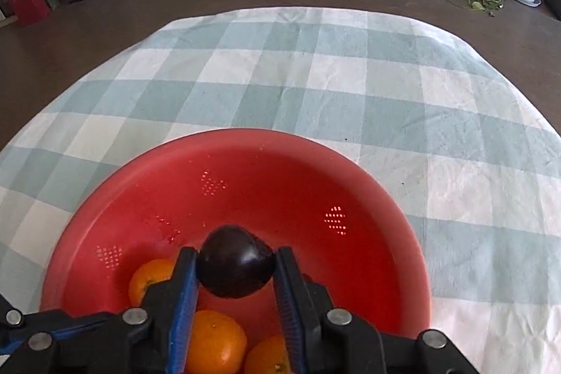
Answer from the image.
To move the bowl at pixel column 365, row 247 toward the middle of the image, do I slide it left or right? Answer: Left.
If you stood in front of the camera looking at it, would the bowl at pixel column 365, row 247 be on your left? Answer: Yes.
